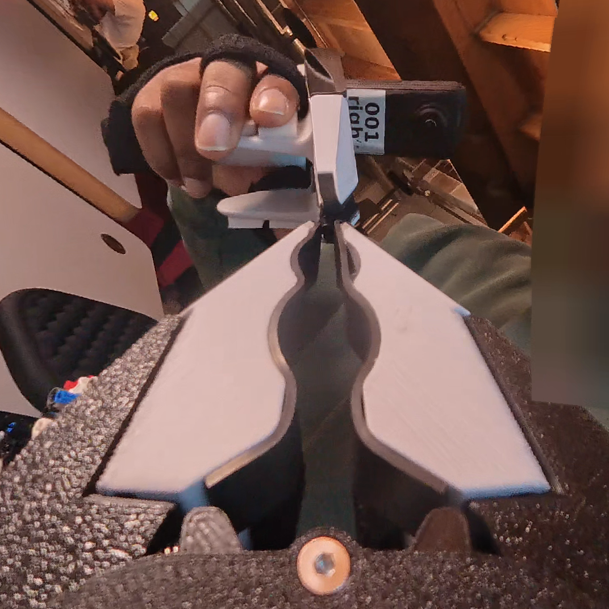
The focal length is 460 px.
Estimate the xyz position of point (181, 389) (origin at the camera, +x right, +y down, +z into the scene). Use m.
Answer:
(-0.021, 0.014, 0.082)

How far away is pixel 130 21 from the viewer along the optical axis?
130.74 inches

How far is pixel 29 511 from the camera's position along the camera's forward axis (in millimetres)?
66

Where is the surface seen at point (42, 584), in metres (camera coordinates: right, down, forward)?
(-0.030, 0.032, 0.059)

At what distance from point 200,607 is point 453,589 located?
0.090 ft

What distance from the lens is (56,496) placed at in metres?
0.067

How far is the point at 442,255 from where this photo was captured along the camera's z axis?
1.283 ft

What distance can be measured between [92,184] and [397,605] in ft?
2.163

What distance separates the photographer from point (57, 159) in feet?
1.909

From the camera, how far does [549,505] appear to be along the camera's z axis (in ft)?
0.204

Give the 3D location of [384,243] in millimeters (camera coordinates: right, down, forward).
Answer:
(81, -64, 448)

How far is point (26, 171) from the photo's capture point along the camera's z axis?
21.69 inches

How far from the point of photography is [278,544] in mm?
292

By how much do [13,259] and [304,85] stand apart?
12.66 inches

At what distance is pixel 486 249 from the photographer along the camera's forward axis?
14.79 inches

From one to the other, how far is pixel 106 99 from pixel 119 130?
1.053 meters
